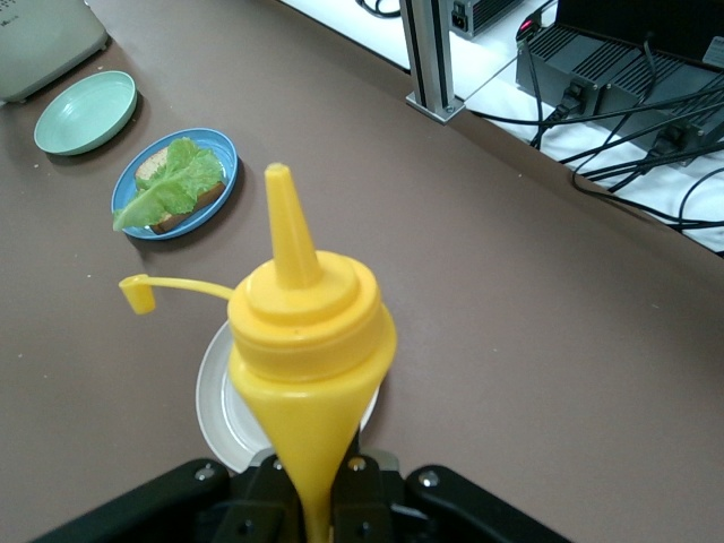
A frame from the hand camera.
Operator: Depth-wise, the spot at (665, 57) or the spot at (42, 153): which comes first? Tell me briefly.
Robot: Pretty sure it's the spot at (665, 57).
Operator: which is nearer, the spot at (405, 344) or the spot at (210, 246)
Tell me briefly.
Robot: The spot at (405, 344) sits closer.
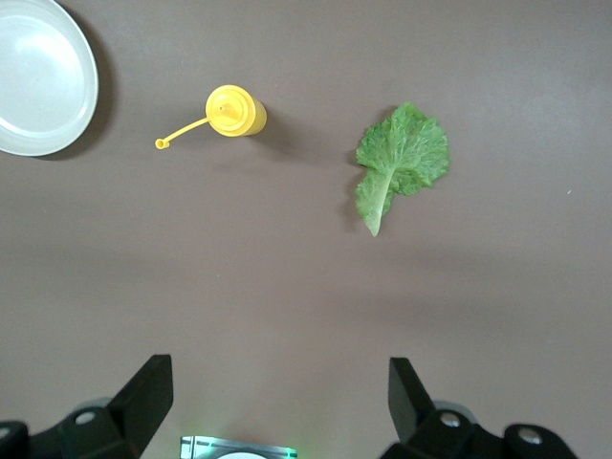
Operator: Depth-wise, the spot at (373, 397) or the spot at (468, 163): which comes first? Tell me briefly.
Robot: Pretty sure it's the spot at (468, 163).
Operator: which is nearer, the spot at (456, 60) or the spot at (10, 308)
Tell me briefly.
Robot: The spot at (456, 60) sits closer.
